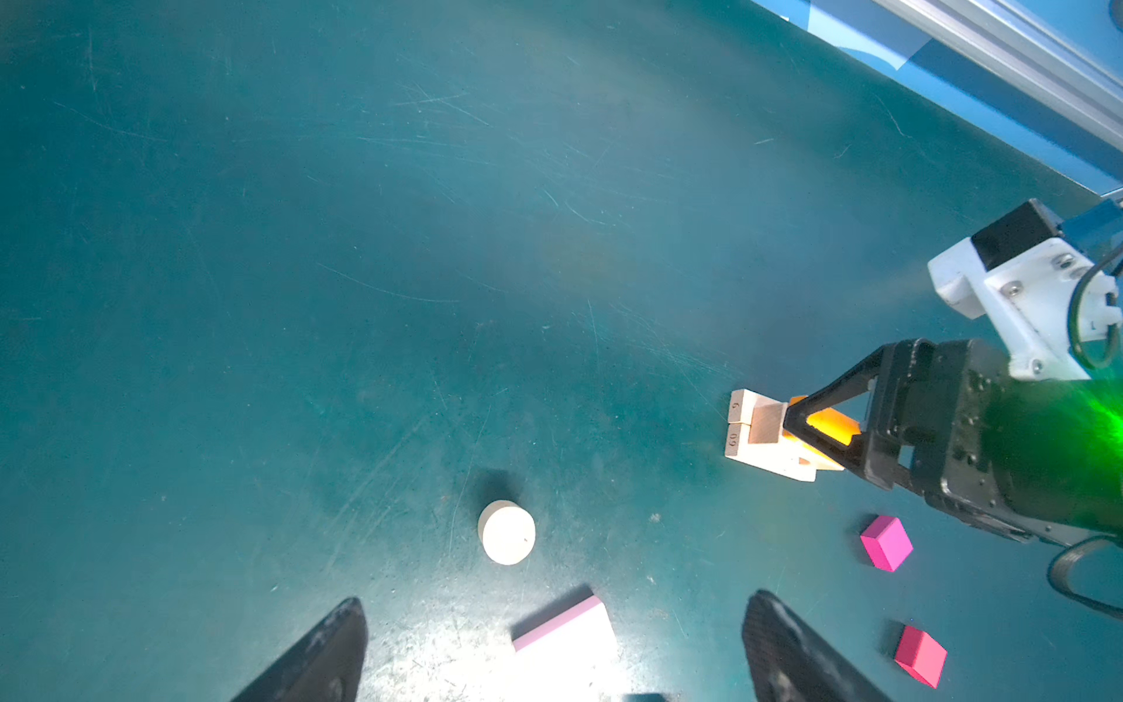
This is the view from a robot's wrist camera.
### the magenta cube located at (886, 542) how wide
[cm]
3.5

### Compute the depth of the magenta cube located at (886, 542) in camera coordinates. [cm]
32.0

